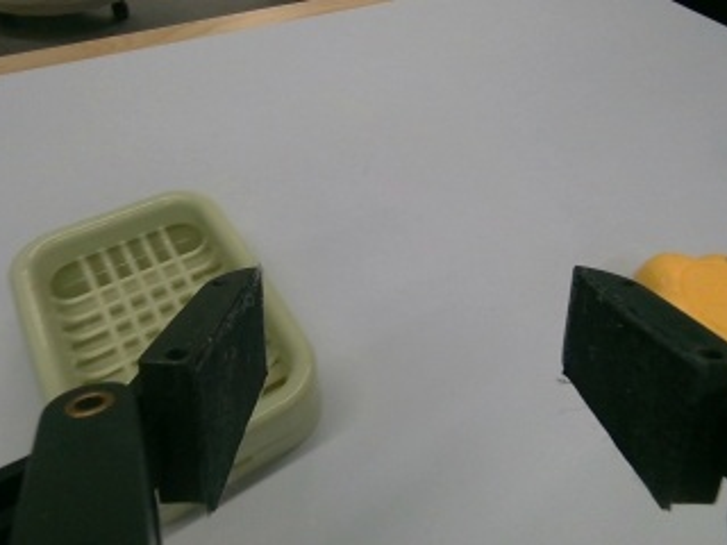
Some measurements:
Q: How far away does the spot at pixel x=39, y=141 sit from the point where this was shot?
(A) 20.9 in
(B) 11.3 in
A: B
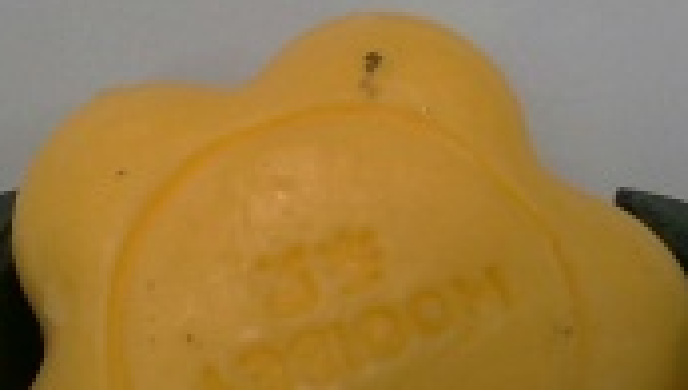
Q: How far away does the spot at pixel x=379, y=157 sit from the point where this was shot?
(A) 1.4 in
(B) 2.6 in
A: B
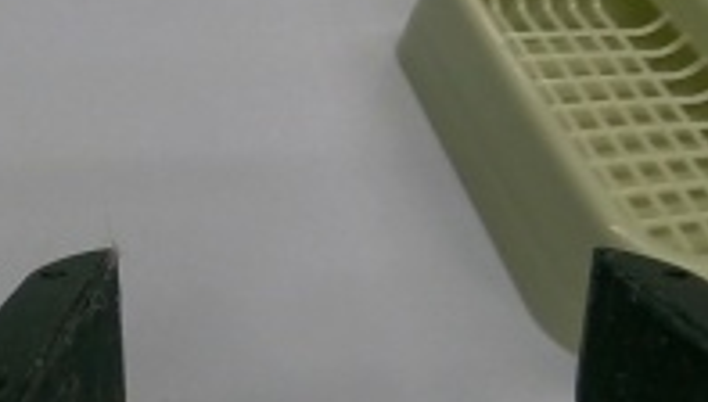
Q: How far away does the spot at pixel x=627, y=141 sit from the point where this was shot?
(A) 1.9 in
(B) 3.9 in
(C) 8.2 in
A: C
